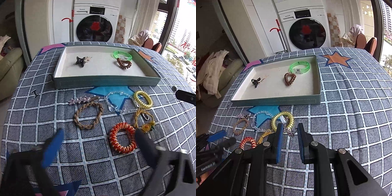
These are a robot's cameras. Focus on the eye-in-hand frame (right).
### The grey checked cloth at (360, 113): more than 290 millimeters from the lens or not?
no

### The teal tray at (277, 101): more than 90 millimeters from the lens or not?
yes

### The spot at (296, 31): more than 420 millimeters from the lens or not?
yes

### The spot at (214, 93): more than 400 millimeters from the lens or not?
yes

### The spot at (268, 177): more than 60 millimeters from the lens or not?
yes

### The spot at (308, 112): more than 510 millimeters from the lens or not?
no

